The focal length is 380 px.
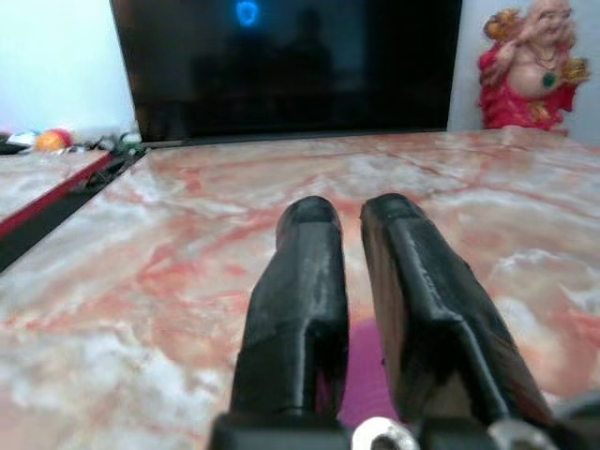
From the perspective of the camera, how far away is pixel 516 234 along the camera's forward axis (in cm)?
40.8

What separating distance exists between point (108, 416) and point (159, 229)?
26.6 cm

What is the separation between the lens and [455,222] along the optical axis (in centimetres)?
43.9

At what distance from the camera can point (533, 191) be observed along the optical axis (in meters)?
0.511

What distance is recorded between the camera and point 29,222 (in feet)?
1.927

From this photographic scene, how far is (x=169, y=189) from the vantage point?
0.592m

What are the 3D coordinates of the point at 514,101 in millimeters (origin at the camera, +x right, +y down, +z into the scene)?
(656, -375, 1152)

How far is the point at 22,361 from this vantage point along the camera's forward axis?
0.273 meters

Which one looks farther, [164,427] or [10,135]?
[10,135]

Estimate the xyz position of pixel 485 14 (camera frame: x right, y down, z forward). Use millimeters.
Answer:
(578, -657, 1174)

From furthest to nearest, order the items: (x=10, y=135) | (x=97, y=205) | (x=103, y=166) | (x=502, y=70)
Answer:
(x=10, y=135)
(x=502, y=70)
(x=103, y=166)
(x=97, y=205)

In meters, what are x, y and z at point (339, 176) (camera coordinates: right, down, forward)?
(0.062, -0.074, 0.605)

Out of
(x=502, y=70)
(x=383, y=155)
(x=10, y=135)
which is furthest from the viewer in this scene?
(x=10, y=135)

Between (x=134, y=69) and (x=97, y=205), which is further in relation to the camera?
(x=134, y=69)

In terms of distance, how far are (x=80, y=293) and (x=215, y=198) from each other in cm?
23.8

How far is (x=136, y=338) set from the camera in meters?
0.289

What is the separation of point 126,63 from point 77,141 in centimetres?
43.7

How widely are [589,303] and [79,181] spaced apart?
0.801 metres

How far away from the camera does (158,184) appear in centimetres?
61.9

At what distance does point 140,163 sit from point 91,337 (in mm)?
527

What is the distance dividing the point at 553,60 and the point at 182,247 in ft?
4.008

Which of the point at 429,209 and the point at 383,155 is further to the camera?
the point at 383,155

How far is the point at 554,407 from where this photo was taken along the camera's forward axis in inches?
8.43
